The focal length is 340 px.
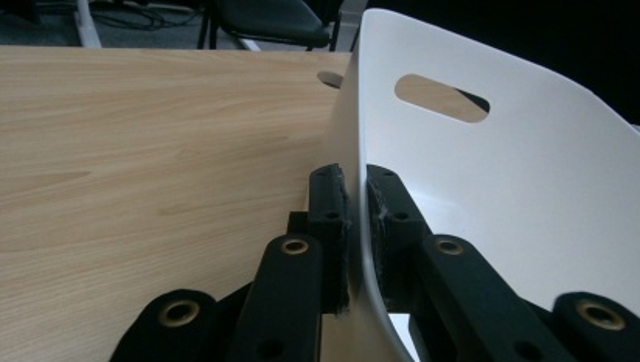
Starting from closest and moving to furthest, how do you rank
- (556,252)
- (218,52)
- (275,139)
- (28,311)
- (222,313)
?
1. (222,313)
2. (28,311)
3. (556,252)
4. (275,139)
5. (218,52)

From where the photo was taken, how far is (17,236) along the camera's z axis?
0.200 metres

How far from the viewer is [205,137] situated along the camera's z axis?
0.315 meters

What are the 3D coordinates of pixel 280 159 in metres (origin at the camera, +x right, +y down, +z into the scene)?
(-0.038, -0.021, 0.322)

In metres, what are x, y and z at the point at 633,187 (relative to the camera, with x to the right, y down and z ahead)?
(0.193, 0.004, 0.206)

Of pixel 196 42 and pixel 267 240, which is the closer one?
pixel 267 240

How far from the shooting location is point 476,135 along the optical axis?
0.933 ft

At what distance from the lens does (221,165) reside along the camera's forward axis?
29.3cm

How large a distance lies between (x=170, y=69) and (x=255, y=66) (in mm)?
109

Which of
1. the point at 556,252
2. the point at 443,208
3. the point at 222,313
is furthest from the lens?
the point at 443,208

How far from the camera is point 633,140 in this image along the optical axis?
0.697 ft

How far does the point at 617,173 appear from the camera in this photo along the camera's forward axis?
214mm

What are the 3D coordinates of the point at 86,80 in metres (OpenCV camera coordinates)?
(-0.227, -0.098, 0.325)

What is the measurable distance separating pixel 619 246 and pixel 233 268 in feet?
0.788

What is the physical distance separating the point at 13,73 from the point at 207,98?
0.544ft

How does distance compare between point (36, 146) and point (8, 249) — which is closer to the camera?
point (8, 249)

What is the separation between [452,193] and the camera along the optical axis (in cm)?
30.5

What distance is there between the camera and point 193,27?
187.7 cm

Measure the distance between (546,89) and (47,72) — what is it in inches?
17.09

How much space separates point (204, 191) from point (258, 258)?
73mm

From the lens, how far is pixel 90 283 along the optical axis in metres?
0.193

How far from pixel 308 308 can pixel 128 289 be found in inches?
7.21

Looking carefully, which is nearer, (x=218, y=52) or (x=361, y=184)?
(x=361, y=184)
